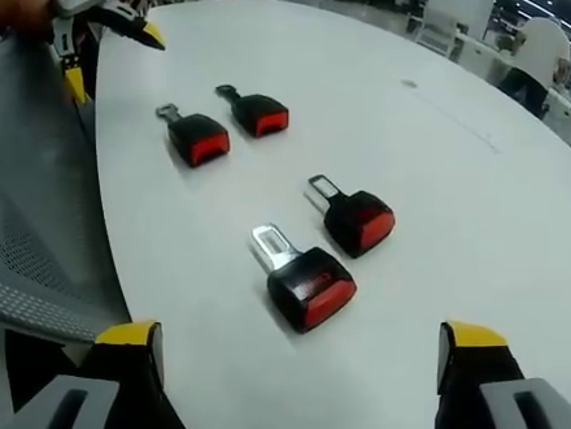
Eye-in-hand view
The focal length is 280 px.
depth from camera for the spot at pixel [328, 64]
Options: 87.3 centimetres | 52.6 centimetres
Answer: 52.6 centimetres
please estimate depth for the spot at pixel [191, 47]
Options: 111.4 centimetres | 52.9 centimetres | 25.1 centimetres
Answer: 52.9 centimetres
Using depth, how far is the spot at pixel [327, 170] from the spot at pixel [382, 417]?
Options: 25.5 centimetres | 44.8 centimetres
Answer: 25.5 centimetres
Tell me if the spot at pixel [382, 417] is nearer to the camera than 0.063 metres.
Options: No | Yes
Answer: No
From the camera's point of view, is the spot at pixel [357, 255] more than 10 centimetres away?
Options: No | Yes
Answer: Yes
